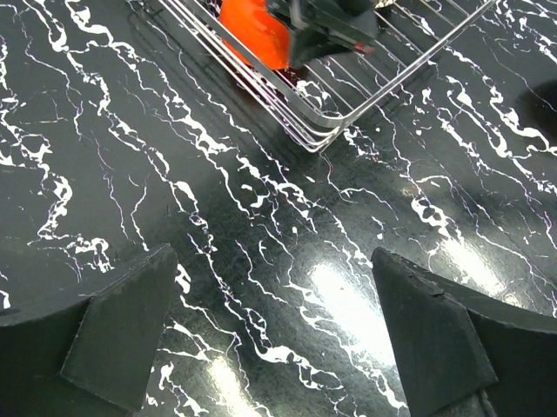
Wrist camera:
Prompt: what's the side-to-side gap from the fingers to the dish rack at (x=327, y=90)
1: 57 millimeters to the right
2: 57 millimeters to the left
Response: 1

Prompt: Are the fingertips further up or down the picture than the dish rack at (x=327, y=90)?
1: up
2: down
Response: 2

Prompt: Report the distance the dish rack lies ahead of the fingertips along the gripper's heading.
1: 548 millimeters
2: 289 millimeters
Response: 2

